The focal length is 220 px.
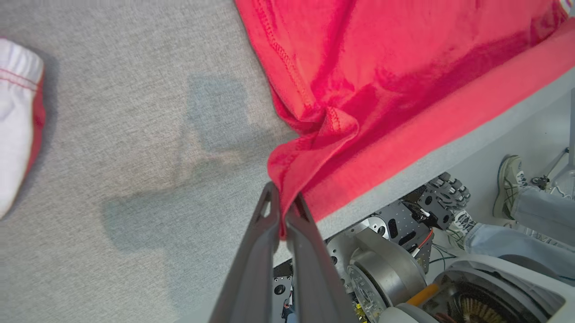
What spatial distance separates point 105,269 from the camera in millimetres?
157

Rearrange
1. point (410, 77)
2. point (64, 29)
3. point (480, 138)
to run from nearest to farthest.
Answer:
point (64, 29) → point (410, 77) → point (480, 138)

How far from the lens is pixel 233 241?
19.4 centimetres

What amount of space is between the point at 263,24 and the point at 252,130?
0.071 m

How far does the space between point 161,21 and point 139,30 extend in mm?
14

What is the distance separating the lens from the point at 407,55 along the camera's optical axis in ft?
0.582

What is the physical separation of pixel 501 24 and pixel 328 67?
0.194 m

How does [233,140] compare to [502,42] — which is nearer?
[233,140]

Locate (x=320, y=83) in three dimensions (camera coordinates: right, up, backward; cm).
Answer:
(2.4, 6.3, -15.7)

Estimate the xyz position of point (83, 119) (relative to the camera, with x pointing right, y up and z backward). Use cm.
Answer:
(-12.3, 3.1, -12.9)

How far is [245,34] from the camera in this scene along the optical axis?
150 millimetres

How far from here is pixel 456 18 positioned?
18.2 centimetres

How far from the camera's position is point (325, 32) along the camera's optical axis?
151 millimetres

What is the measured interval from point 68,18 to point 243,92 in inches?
4.17

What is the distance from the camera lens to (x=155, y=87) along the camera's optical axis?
13.9 centimetres

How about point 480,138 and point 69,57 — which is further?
point 480,138

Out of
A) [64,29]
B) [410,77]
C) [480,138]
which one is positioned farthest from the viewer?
[480,138]

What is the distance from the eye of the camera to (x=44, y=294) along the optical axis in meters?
0.145

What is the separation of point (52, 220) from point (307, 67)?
0.648ft

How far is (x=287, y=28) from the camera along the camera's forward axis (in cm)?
14.3

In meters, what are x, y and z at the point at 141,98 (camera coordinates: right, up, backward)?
(-0.092, 0.046, -0.138)

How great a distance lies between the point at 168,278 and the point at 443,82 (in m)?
0.288
